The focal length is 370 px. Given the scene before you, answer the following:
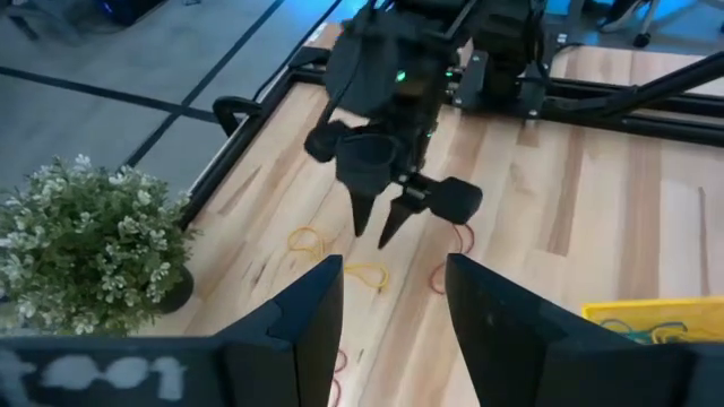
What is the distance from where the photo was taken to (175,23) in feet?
9.006

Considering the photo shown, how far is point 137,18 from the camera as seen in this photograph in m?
2.838

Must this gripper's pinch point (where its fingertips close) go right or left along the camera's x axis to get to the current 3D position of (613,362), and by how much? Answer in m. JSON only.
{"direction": "right", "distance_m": 0.021}

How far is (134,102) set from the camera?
7.382ft

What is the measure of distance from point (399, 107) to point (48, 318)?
0.341 m

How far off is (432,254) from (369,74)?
25.3 centimetres

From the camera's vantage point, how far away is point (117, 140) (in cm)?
206.6

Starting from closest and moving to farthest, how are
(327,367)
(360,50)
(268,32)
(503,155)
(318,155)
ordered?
(327,367), (360,50), (318,155), (503,155), (268,32)

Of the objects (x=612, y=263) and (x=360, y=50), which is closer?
(x=360, y=50)

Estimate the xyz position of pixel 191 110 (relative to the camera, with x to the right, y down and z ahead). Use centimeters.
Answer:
(-100.4, -56.4, 211.5)

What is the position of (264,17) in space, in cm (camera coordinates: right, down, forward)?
(-71.6, -135.3, 259.2)

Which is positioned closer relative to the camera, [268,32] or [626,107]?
[626,107]

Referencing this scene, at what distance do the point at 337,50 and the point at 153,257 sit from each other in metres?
0.248

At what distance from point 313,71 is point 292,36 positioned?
1.969 m

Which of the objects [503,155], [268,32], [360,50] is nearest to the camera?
[360,50]

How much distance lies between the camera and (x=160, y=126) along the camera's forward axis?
2.077 meters

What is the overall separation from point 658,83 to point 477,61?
247mm

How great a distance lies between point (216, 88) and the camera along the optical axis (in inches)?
86.33

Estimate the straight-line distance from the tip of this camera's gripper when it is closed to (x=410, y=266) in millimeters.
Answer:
343

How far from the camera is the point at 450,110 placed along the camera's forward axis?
58.3 cm

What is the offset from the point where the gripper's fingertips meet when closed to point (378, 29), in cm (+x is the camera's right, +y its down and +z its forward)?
(0.0, -14.4, 14.8)

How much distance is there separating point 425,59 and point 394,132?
69 millimetres

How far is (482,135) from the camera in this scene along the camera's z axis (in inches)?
21.41

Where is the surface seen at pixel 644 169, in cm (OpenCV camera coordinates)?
(36.2, -5.0, 46.9)

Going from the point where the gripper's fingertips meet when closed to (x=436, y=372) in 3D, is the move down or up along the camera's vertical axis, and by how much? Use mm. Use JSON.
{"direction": "down", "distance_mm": 151}

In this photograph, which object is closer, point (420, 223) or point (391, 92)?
point (391, 92)

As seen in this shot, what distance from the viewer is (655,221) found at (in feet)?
1.403
